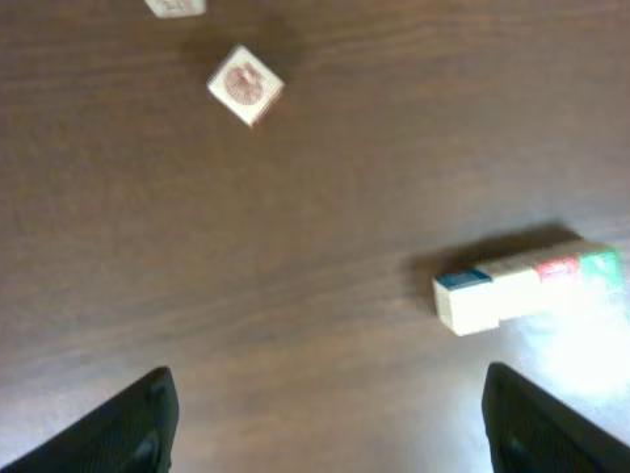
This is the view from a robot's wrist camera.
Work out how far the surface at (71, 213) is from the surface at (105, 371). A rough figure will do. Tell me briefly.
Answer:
The distance from the surface at (71, 213) to the surface at (105, 371) is 10 cm.
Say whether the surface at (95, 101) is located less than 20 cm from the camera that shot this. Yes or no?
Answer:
no
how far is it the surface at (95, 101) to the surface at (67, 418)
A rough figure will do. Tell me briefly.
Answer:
The distance of the surface at (95, 101) from the surface at (67, 418) is about 21 cm.
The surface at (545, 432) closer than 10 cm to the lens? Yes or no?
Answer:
yes
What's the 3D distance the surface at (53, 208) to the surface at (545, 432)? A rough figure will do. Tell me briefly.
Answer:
The distance separating the surface at (53, 208) and the surface at (545, 432) is roughly 28 cm.
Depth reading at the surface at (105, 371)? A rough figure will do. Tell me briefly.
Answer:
The surface at (105, 371) has a depth from the camera of 28 cm.
